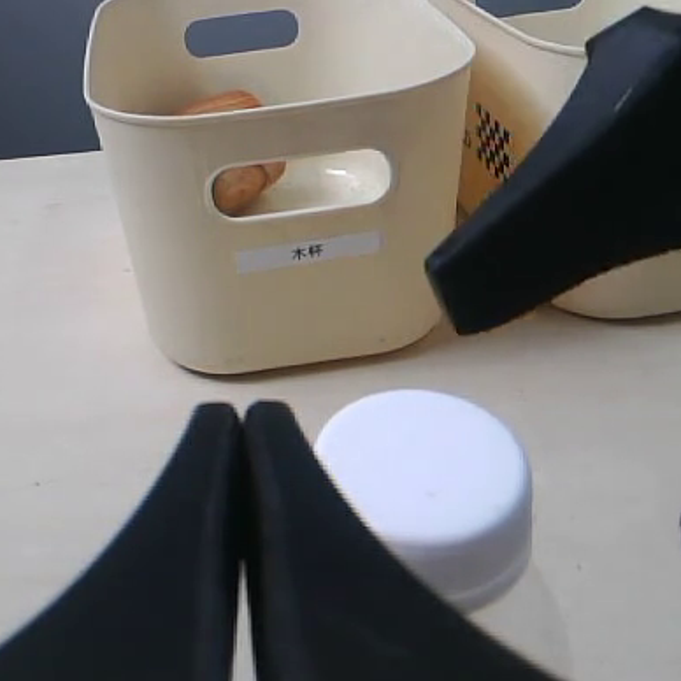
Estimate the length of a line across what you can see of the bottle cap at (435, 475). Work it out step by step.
True size ≈ 5.0 cm
Edge pixels: (359, 399), (526, 565)
Size in the image = sqrt((526 - 359)^2 + (565 - 399)^2) = 235 px
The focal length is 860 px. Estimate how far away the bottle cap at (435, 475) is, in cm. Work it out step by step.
Distance = focal length * true size / size in the image = 860 * 5.0 / 235 = 18.3 cm
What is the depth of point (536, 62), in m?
0.422
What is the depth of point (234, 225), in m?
0.396
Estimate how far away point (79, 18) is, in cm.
101.6
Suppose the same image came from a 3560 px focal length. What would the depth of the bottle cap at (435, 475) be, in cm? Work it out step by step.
Distance = focal length * true size / size in the image = 3560 * 5.0 / 235 = 75.7 cm
